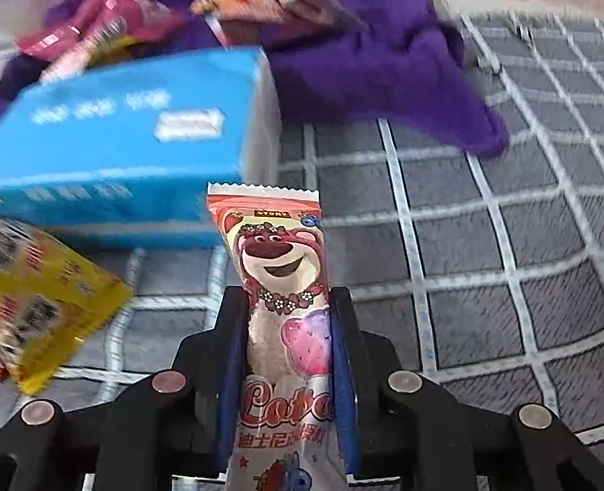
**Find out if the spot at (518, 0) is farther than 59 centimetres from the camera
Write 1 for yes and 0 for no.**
0

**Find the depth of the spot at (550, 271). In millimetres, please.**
Approximately 165 millimetres.

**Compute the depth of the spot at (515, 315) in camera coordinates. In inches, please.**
Looks like 6.2 inches.

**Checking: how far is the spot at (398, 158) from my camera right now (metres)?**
0.215 metres or so.

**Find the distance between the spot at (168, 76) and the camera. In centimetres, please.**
I'd say 18.2 centimetres.

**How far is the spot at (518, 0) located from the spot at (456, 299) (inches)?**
Approximately 12.6 inches.

